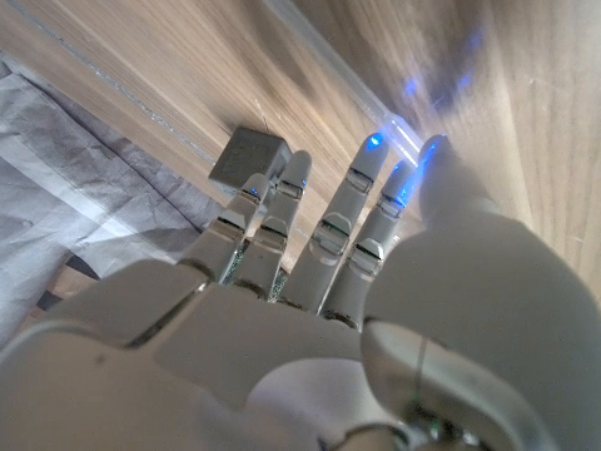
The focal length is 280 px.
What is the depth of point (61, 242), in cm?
51.2
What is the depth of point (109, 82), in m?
0.320
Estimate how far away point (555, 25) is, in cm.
8.8
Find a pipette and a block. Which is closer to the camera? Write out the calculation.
Pipette: at (358, 83), depth ≈ 14.6 cm
Block: at (248, 155), depth ≈ 24.2 cm
Depths: 14.6 < 24.2
Closer: pipette
